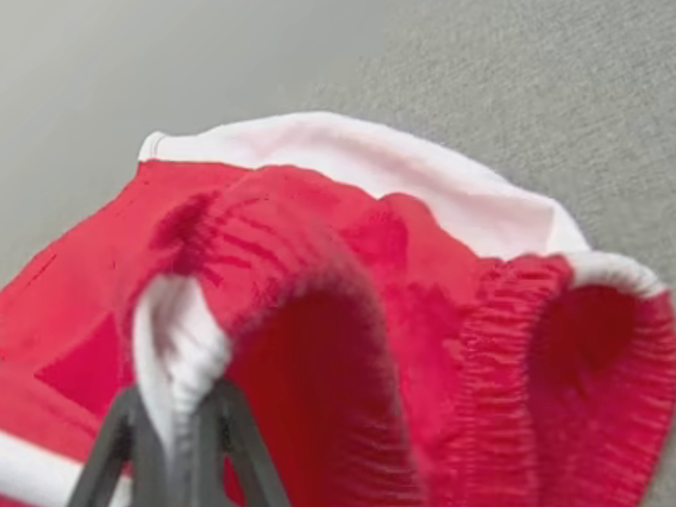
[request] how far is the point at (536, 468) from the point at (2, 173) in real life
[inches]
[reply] 29.9 inches.
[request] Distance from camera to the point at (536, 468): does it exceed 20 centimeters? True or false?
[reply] False.
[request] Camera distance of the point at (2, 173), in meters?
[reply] 0.818 meters.
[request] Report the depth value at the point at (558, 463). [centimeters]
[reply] 17.7 centimeters.
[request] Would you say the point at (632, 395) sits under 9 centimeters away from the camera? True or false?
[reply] False.
